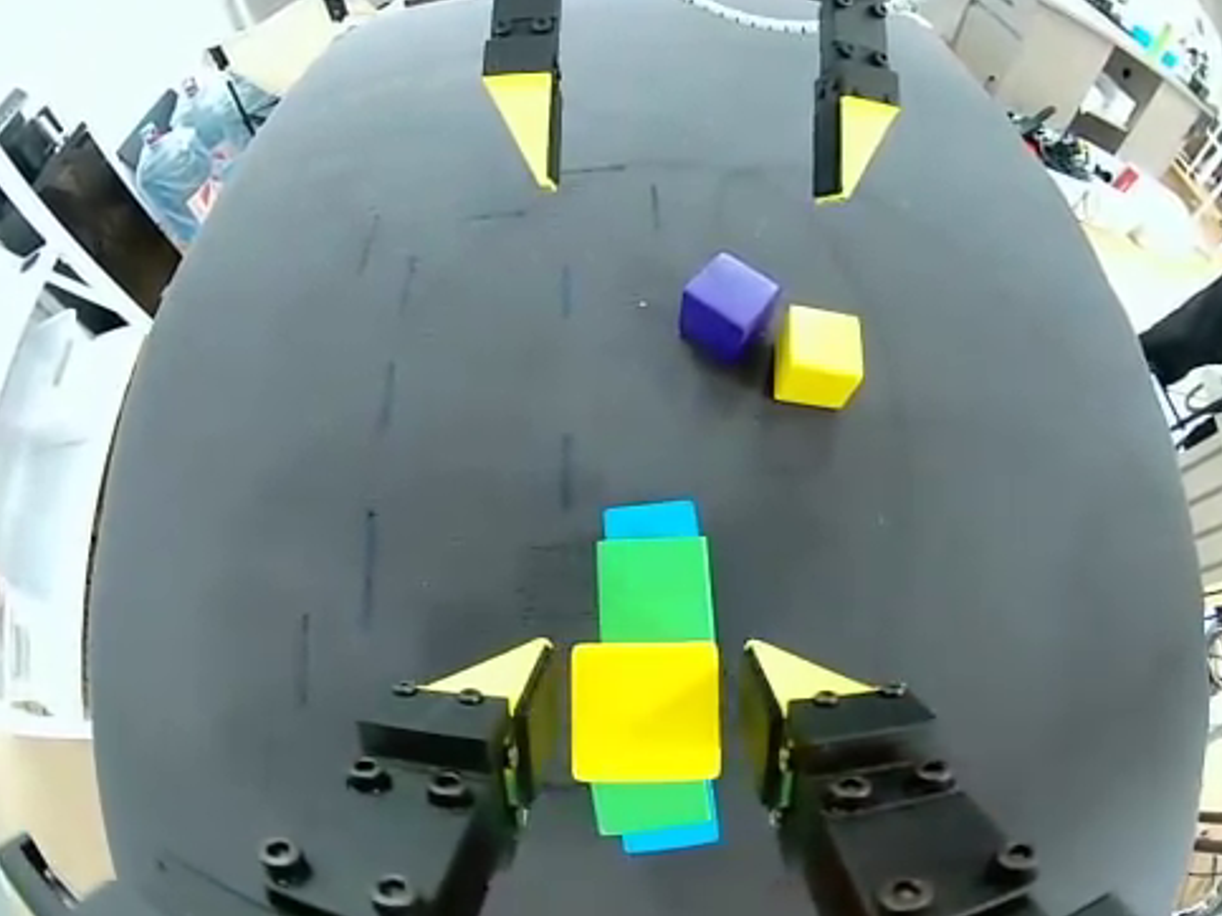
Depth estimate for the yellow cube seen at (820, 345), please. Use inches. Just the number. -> 8
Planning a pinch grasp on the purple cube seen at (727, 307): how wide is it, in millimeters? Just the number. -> 35
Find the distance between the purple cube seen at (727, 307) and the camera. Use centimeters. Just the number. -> 21
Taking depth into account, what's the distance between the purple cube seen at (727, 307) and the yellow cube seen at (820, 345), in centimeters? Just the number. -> 4
